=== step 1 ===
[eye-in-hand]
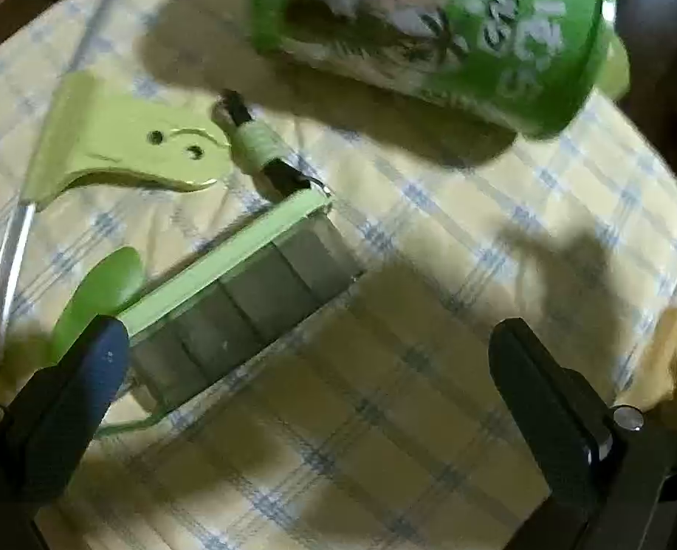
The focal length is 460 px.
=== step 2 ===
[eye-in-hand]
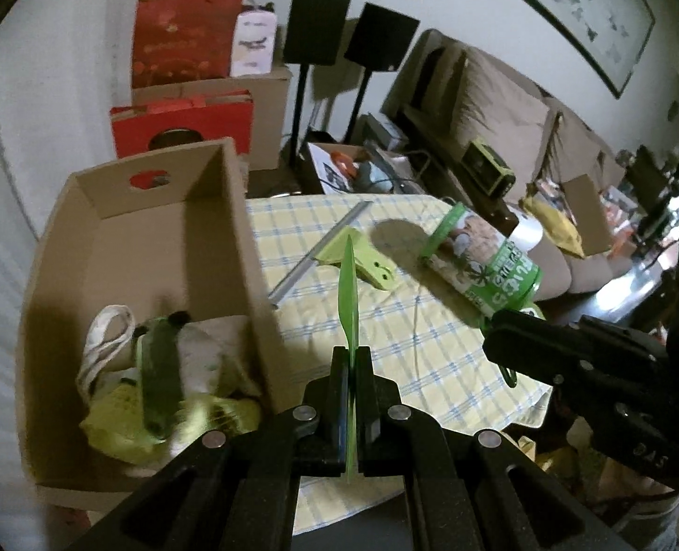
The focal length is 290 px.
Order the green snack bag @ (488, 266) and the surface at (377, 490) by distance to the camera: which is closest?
The surface at (377, 490)
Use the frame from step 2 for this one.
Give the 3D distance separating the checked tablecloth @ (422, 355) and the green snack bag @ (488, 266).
Around 5.4 inches
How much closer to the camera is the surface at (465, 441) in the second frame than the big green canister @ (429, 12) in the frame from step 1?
3.7 inches
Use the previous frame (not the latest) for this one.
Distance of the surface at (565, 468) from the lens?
Around 2.9 inches
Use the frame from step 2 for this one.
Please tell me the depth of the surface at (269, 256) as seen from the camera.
Around 14.2 inches
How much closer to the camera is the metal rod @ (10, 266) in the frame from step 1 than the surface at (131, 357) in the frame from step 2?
1.2 inches
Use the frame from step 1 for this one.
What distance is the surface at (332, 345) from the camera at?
Around 8.2 inches
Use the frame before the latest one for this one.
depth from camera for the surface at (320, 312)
Around 8.3 inches
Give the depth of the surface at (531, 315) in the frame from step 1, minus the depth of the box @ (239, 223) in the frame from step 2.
-1.3 inches
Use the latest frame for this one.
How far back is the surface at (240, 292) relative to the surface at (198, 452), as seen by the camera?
Around 10.0 inches
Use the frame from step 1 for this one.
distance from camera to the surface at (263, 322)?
Around 7.5 inches
